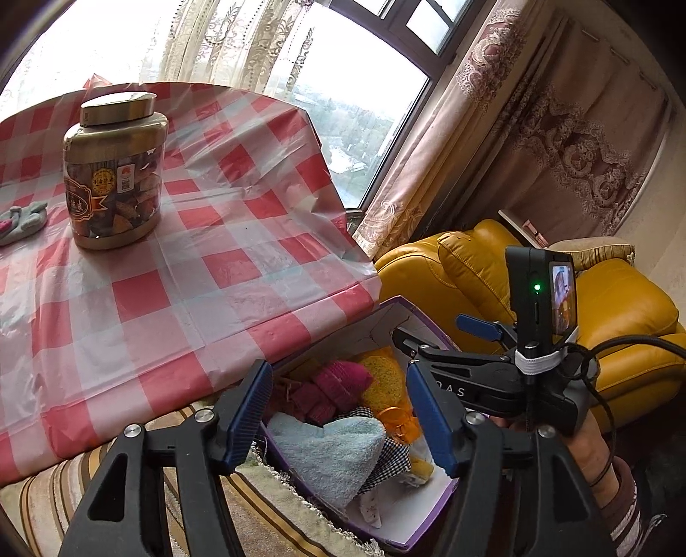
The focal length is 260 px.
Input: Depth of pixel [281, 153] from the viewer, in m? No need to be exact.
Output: 0.38m
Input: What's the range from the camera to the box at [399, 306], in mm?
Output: 436mm
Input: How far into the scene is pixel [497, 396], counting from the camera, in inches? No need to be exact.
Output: 5in
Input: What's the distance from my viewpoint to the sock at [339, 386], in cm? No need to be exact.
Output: 29cm
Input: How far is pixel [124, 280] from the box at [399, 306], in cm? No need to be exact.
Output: 40cm
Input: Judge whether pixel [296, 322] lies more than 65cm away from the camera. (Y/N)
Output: N
